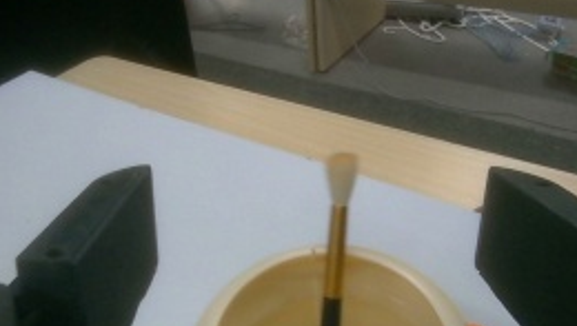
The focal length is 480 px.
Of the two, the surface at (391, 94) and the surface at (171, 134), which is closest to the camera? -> surface at (171, 134)
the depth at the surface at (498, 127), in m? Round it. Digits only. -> 1.9
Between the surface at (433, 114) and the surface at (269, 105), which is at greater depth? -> surface at (433, 114)
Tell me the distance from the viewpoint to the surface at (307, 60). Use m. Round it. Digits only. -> 2.3
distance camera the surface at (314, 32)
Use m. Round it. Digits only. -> 2.1
